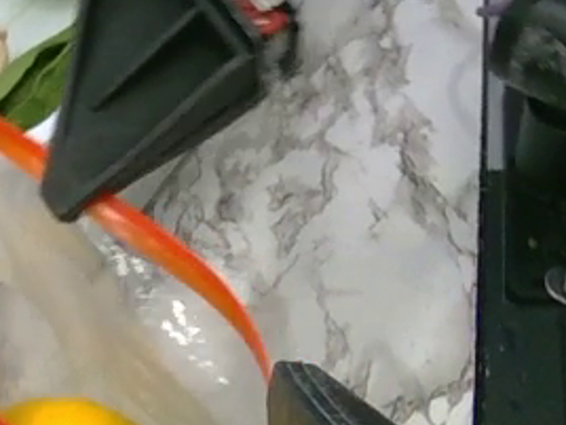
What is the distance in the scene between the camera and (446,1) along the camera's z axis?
756 mm

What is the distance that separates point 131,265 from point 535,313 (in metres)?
0.304

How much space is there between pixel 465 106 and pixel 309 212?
0.146 m

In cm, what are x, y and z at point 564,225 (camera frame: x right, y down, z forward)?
(16.1, 0.9, 57.1)

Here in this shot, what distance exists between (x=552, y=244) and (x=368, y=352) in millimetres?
128

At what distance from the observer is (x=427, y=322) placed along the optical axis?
534mm

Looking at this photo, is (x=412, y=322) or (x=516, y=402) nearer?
(x=516, y=402)

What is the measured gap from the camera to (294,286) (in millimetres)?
555

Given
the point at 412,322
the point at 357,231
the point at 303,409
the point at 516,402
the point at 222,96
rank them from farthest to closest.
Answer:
the point at 357,231, the point at 412,322, the point at 516,402, the point at 222,96, the point at 303,409

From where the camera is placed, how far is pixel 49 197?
0.287 meters

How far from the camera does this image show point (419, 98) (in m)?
0.674

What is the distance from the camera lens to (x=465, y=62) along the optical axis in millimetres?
700

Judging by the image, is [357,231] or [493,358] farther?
[357,231]

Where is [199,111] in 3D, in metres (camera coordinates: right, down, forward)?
(-0.027, -0.031, 0.286)

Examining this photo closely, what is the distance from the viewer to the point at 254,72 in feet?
0.938

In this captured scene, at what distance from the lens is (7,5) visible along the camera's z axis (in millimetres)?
777

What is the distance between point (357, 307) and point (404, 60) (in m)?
0.237

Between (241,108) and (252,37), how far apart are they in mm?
37

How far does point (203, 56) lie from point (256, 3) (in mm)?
26

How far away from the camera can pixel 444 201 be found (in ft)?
1.971

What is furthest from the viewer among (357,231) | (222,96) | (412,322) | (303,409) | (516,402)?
(357,231)

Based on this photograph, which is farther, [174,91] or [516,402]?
[516,402]

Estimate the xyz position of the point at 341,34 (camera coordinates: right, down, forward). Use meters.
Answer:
(0.041, -0.136, 0.734)
